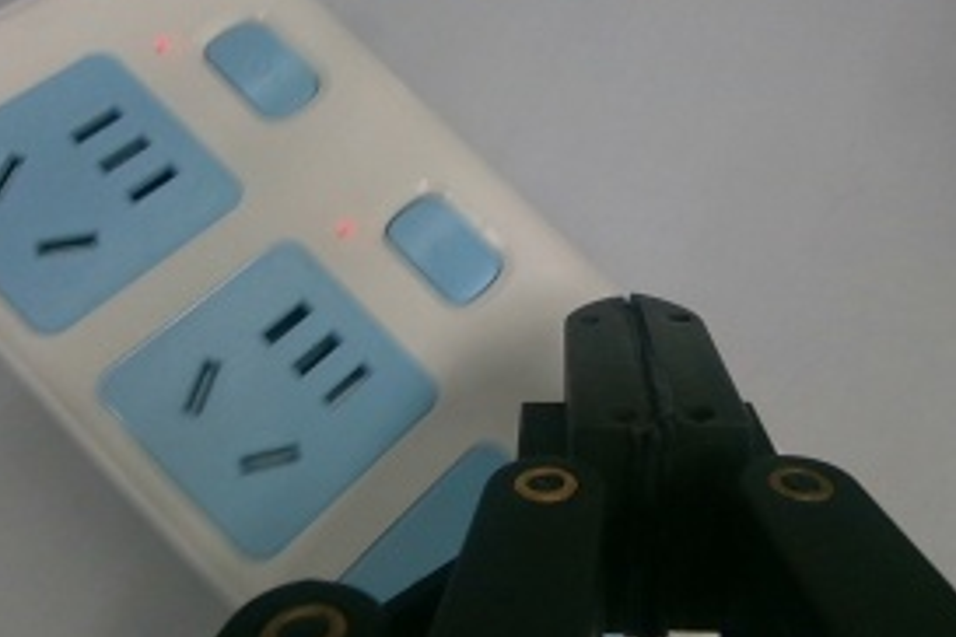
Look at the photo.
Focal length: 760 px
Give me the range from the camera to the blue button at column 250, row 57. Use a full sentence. In this image, the depth of the blue button at column 250, row 57 is roughly 12.2 cm.
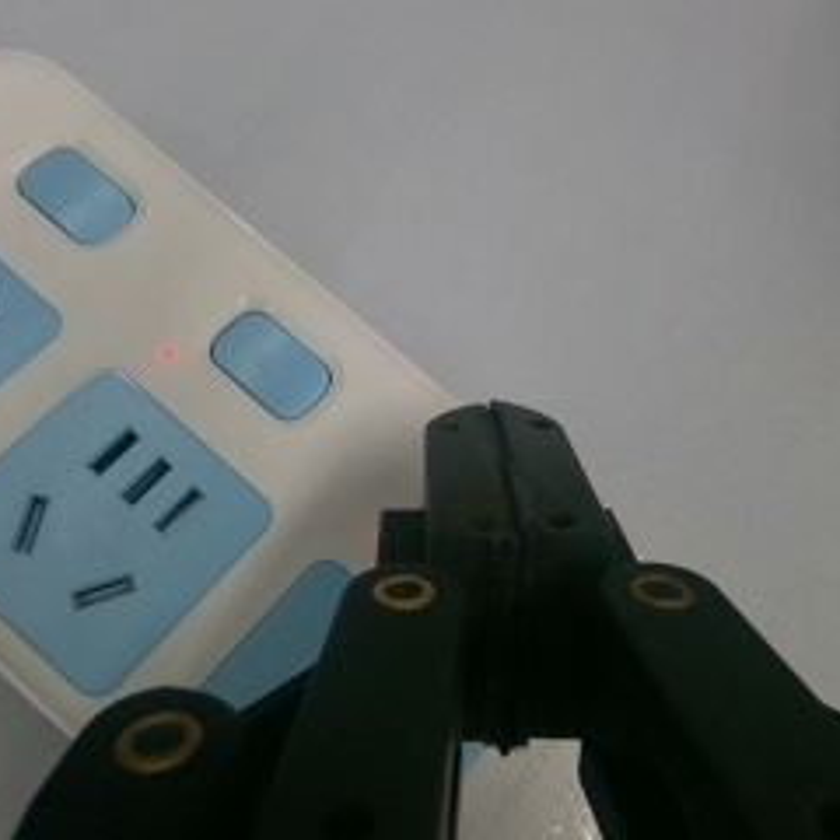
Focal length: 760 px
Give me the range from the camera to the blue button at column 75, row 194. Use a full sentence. In this image, the depth of the blue button at column 75, row 194 is roughly 11.9 cm.
